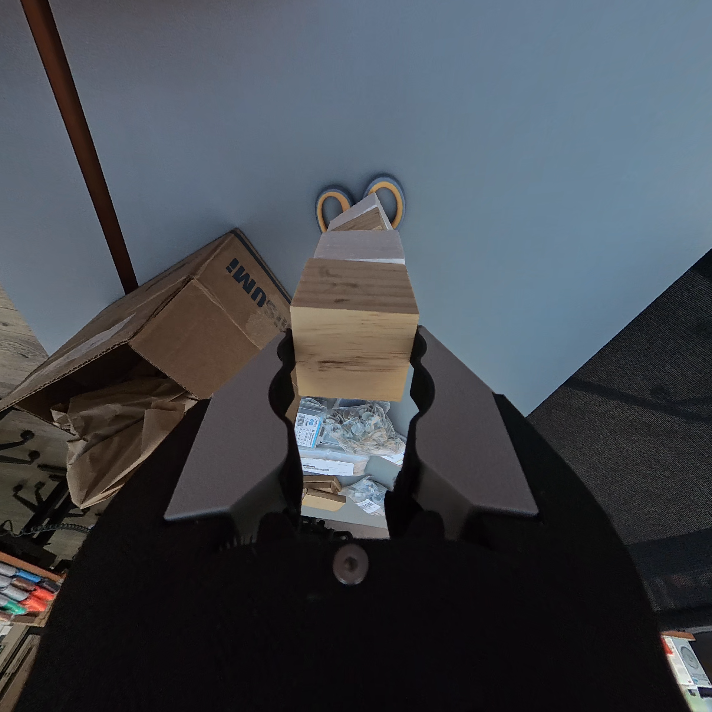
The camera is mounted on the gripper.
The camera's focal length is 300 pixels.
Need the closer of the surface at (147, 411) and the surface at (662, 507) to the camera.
surface at (147, 411)
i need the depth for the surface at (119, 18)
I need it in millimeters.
211
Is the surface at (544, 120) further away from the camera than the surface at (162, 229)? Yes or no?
no
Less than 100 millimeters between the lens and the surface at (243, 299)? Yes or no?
no
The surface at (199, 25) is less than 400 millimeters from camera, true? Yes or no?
yes
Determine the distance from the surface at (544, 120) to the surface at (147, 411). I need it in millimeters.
380
